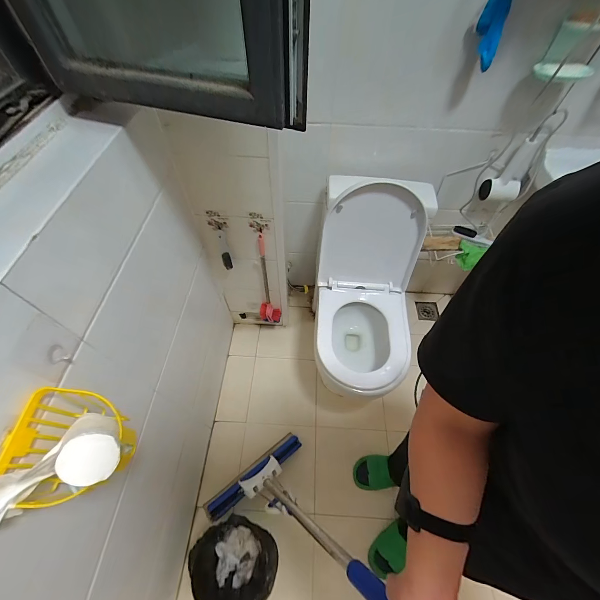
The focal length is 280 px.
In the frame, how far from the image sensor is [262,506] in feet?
3.460

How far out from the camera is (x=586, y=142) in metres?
0.861

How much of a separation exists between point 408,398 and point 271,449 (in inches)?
24.75

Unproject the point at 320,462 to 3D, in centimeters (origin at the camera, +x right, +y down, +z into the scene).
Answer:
(8.2, 66.3, 115.7)

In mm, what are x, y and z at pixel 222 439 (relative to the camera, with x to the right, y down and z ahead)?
(-333, 598, 1214)

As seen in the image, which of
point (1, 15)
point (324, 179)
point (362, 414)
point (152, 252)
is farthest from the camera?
point (362, 414)

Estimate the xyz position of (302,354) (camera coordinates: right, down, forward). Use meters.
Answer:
(0.011, 0.277, 1.439)

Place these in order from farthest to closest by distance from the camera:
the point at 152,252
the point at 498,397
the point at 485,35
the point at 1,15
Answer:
1. the point at 152,252
2. the point at 485,35
3. the point at 1,15
4. the point at 498,397

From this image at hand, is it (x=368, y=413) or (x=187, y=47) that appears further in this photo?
(x=368, y=413)

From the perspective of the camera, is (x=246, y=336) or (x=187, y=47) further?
(x=246, y=336)

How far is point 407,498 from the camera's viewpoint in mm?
373

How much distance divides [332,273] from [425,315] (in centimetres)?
74.9

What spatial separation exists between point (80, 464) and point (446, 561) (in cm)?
44.9

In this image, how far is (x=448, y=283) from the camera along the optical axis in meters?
1.553

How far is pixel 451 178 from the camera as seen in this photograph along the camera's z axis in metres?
1.035

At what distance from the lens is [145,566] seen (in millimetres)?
921

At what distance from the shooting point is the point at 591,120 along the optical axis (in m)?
0.810

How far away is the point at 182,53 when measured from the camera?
0.724 meters

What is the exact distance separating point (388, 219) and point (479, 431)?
29.85 inches

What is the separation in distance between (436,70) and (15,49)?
0.899m

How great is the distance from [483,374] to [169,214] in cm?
82.5

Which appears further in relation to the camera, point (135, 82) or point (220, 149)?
point (220, 149)

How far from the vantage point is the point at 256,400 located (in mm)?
1295
